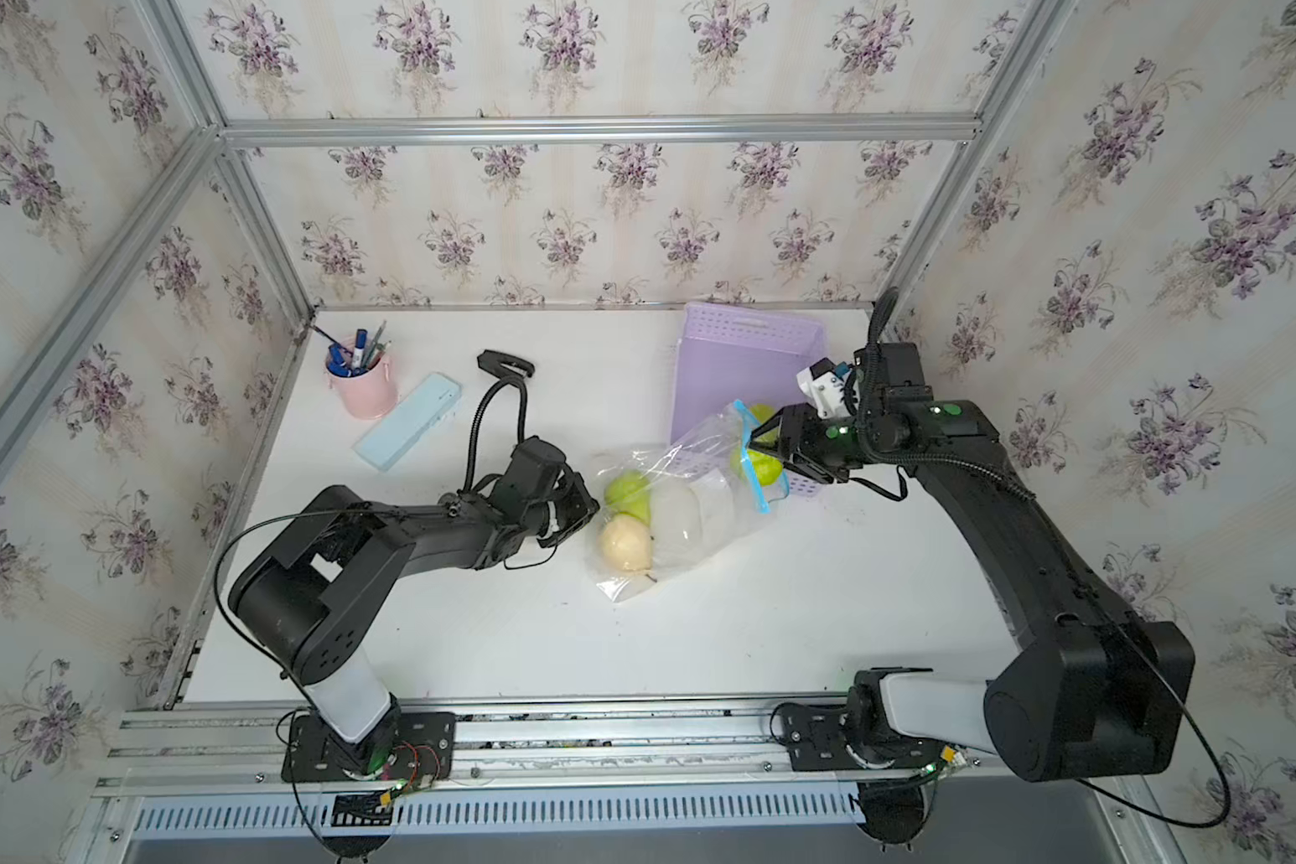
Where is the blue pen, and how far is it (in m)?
(361, 335), 1.017 m
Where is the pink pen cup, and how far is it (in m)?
(373, 393), 1.028 m
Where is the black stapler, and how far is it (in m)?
(493, 363), 1.117 m
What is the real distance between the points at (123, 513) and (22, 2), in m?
0.588
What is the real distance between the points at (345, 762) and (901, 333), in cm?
118.8
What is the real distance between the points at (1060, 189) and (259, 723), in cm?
128.4
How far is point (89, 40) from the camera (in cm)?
72.8
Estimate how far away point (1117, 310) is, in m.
0.774
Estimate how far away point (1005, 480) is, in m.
0.511
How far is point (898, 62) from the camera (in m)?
0.915
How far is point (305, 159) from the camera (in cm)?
101.8
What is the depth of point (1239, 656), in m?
0.632
